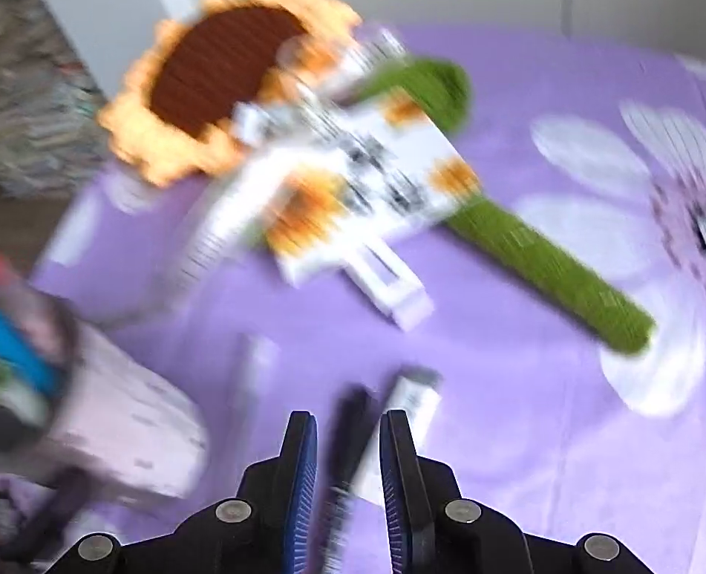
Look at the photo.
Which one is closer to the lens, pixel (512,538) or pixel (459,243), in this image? pixel (512,538)
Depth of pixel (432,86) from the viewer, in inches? 11.3
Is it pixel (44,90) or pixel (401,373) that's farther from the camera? pixel (44,90)
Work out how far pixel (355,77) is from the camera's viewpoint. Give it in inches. 10.6
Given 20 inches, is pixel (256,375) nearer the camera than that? Yes
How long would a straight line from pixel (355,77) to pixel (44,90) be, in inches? 39.5
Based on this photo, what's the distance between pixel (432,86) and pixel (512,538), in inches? 11.2
